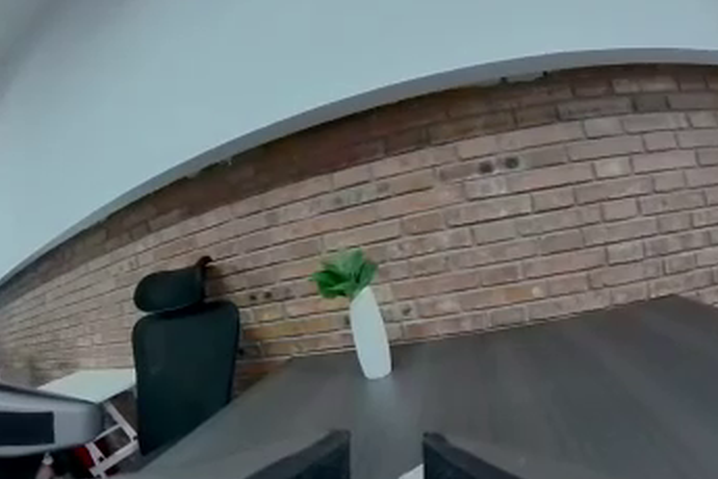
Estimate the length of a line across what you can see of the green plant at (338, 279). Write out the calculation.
Physical size ≈ 12.3 cm
Edges: (323, 296), (362, 256)
Apparent size = √((362 − 323)² + (296 − 256)²) = 56 px
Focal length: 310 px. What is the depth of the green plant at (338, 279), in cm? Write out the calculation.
Depth = focal length × physical size / apparent size = 310 × 12.3 / 56 = 68.1 cm
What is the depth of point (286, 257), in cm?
96.8
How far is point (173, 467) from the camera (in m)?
0.440
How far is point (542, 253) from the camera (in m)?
0.808
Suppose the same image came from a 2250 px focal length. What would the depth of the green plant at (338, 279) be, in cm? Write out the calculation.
Depth = focal length × physical size / apparent size = 2250 × 12.3 / 56 = 494.2 cm
